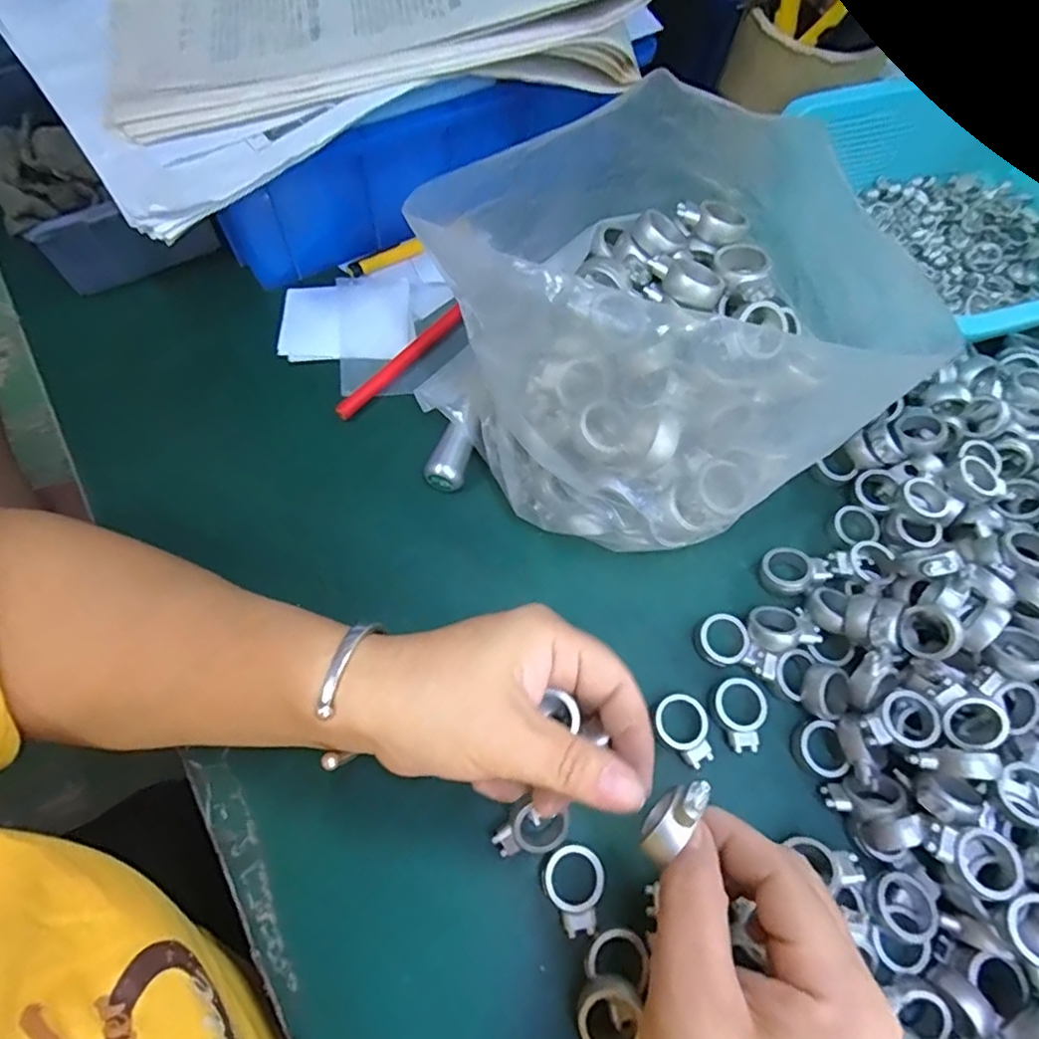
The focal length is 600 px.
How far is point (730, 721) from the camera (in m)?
0.290
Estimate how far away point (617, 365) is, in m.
0.220
